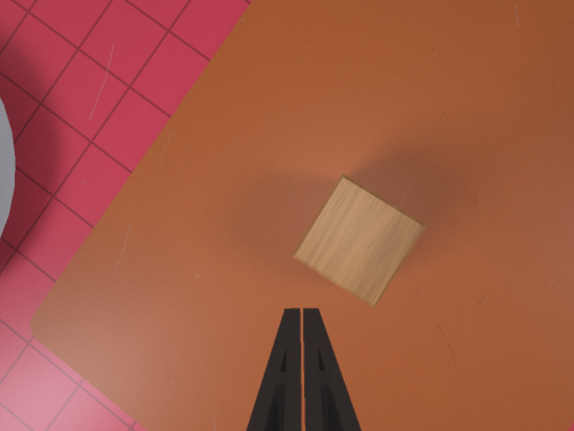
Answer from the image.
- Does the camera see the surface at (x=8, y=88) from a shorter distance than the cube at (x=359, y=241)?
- no
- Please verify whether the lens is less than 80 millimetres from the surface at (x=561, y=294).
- no
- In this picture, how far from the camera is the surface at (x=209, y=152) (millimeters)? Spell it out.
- one hundred eighty-four millimetres
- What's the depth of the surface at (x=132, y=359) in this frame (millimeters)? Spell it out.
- one hundred ninety millimetres
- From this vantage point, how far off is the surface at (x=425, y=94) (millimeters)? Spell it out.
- one hundred seventy millimetres
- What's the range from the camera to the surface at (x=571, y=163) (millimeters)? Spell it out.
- one hundred sixty-three millimetres
